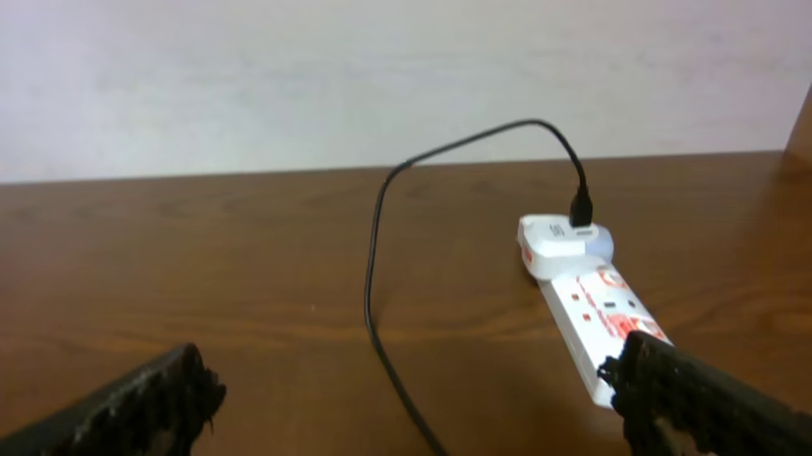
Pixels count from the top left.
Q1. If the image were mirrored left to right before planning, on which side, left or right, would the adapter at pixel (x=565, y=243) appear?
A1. Left.

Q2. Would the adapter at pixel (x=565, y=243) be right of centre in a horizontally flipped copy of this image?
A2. No.

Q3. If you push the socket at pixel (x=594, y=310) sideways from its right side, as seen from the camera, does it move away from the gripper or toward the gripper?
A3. Toward the gripper.

